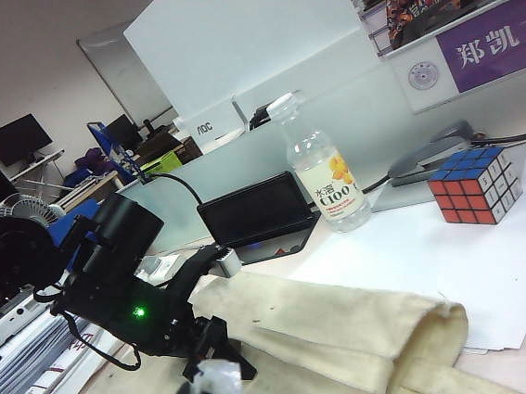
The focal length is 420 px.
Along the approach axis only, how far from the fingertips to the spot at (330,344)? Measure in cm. 21.1
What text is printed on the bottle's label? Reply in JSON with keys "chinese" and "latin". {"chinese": "水溶", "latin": "C100"}
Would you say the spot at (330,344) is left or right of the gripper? right
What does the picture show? A cluttered office desk with a black robotic gripper, a folded cloth, a drink bottle, a puzzle cube and some papers.
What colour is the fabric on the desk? Beige
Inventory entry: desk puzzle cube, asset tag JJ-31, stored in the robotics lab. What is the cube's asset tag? The cube's asset tag is JJ-31.
